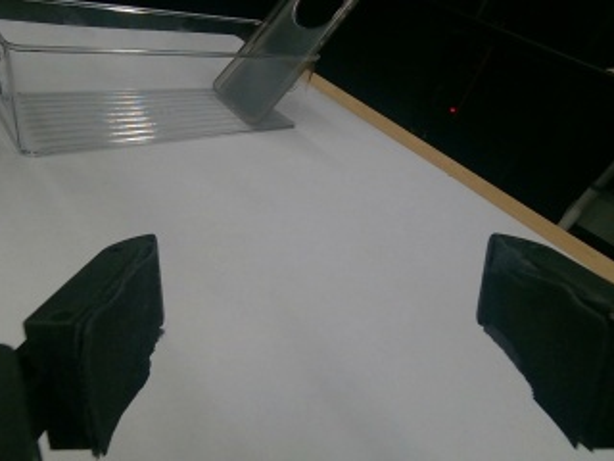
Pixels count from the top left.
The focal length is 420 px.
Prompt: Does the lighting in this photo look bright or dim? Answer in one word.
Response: Dim

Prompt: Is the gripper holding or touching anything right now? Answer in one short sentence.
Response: No, the gripper is open and there is nothing between its fingers.

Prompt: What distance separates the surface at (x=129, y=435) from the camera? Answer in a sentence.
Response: The camera is 15.8 cm from the surface at (x=129, y=435).

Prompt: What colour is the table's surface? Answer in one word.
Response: White

